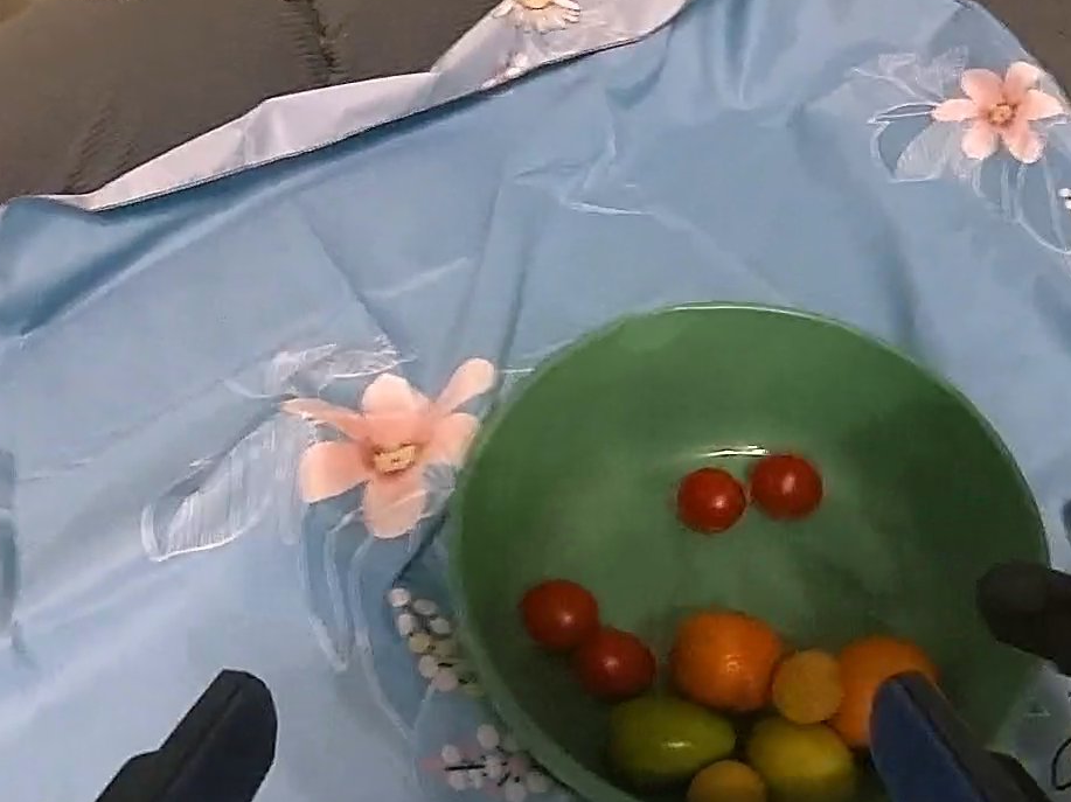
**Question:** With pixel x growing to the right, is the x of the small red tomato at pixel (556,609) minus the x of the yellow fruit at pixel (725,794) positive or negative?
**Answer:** Negative.

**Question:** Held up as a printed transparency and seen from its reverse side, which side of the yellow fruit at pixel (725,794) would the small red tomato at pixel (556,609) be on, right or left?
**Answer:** Right.

